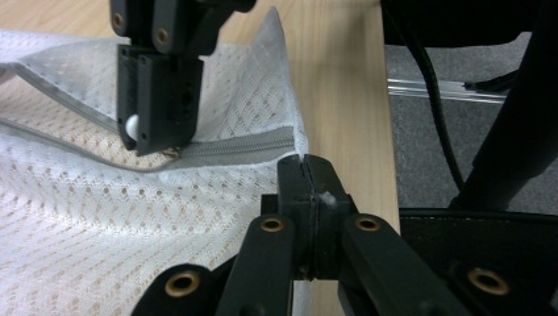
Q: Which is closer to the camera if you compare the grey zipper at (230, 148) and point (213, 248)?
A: point (213, 248)
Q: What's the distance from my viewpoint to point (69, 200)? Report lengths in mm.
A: approx. 114 mm
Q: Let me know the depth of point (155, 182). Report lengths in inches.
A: approx. 5.0 in
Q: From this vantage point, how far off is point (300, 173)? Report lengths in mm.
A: approx. 89 mm
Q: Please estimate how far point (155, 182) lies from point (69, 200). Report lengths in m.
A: approx. 0.033 m
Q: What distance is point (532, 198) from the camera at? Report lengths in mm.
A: approx. 831 mm
